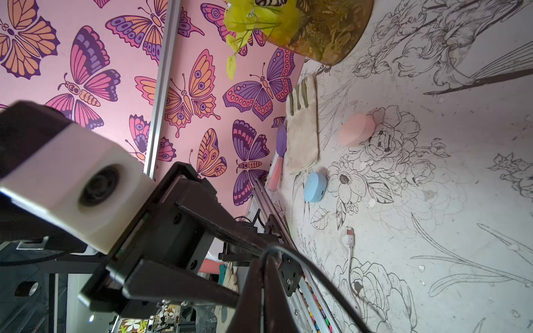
Prompt: If the pink rounded case @ (356, 133) must leave the photo by the nearest side, which way does it travel, right or left?
(A) right (B) left
Response: (A)

Prompt: If someone said the camera shows the cloth glove on the gripper's left, would you disagree or agree?
(A) agree (B) disagree
Response: (B)

